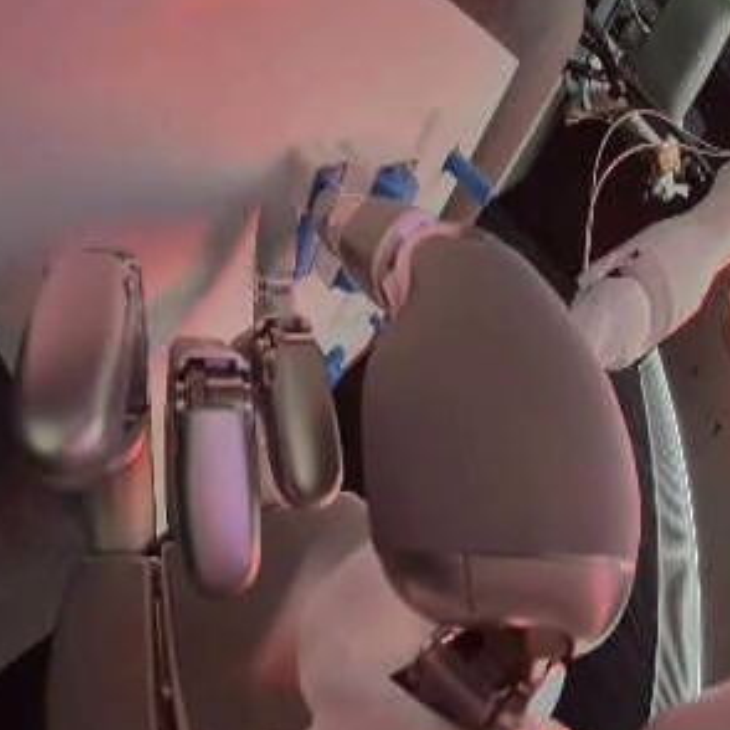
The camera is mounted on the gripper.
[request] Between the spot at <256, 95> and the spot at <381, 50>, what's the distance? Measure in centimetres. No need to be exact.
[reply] The distance is about 6 centimetres.
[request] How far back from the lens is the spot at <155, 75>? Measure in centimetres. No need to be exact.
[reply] 5 centimetres from the camera.
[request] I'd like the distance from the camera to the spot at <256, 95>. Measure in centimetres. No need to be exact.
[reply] About 8 centimetres.
